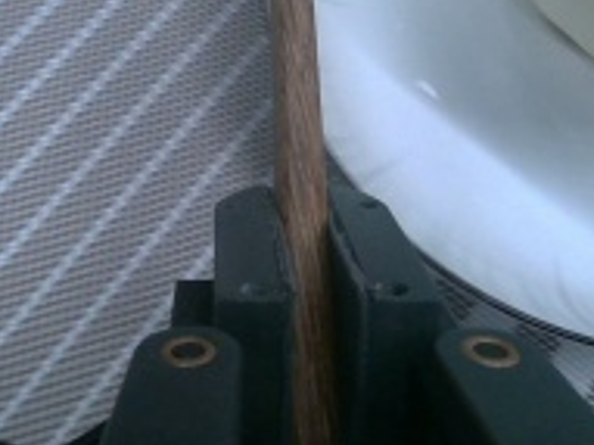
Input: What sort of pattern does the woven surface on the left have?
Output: Pale diagonal stripes
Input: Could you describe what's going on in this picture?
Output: A dark gripper is closed around a thin brown stick with a wood-like grain. Beneath it is a grey woven mat with light stripes, and a smooth white dish sits to the right.
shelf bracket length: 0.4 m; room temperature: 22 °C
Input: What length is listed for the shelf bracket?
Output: 0.4 m
Input: Now determine: point column 222, row 374 or point column 455, row 231, which is farther from the camera?
Output: point column 455, row 231
Input: Point column 340, row 20 vs point column 464, row 284: how much deeper into the scene is the first in inches? Digits only.
Output: 1.3
Input: For this image, is point column 101, row 163 less than 3 inches away from the camera?
Output: Nope
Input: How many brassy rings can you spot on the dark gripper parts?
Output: There are two brassy rings.
Input: what depth is the white saucer at column 446, row 191 at
I need it in inches. Digits only.
Output: 6.8
